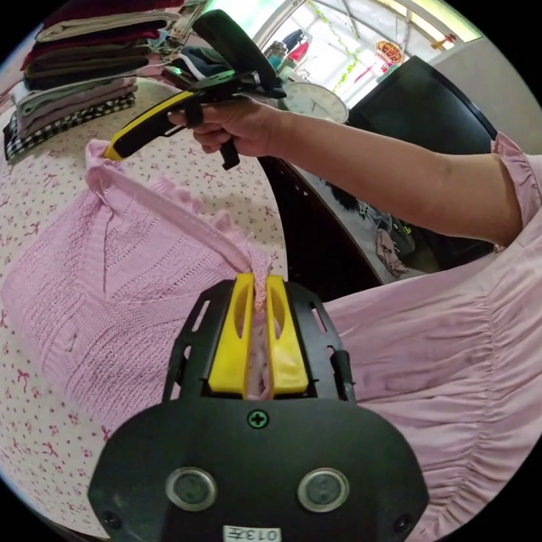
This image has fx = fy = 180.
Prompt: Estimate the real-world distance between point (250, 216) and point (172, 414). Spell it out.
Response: twenty-eight centimetres

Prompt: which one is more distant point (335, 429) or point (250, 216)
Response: point (250, 216)

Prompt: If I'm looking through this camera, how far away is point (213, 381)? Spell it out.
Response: six centimetres

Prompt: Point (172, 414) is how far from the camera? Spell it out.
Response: four centimetres

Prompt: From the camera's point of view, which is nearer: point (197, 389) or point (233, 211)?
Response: point (197, 389)

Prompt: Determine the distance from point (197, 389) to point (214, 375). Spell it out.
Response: one centimetre

